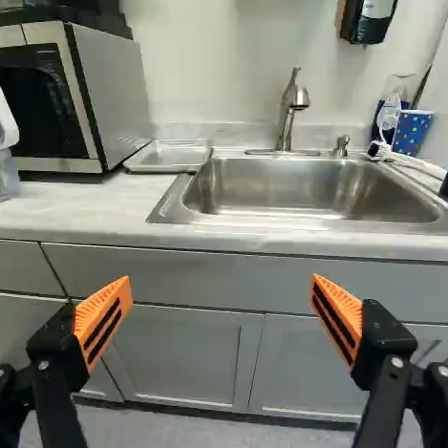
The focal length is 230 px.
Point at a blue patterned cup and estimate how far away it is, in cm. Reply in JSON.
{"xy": [412, 132], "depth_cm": 65.8}
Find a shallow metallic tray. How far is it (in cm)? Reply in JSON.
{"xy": [171, 156], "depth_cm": 75.1}
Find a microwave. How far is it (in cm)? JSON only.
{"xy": [110, 92], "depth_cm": 53.1}
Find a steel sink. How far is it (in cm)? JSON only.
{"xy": [315, 188], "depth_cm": 78.8}
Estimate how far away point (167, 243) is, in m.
0.404
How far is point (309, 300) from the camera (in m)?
0.447
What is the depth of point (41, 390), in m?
0.092
